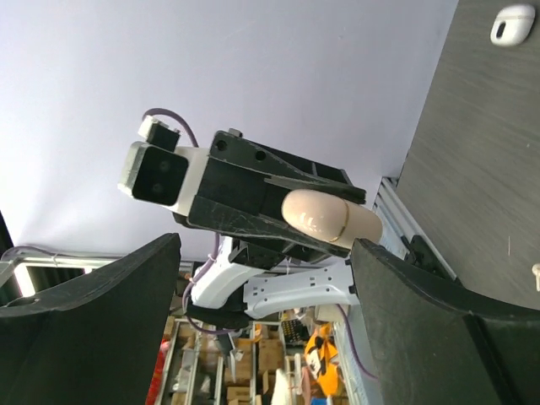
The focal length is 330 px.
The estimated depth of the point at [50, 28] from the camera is 60 centimeters.
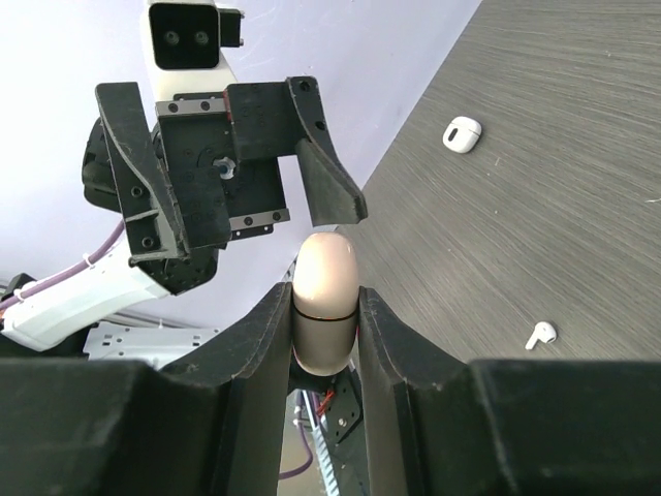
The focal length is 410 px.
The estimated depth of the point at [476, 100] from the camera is 55 centimeters.
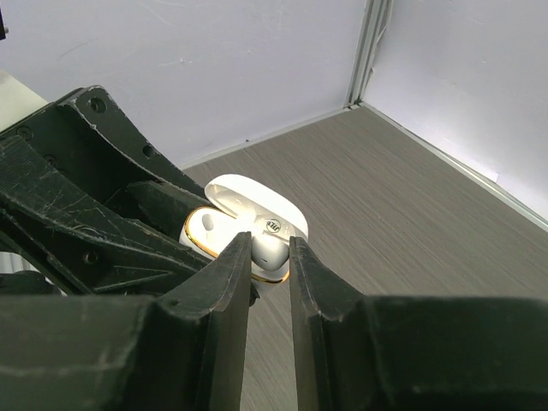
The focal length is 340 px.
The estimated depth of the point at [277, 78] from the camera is 71 centimeters.
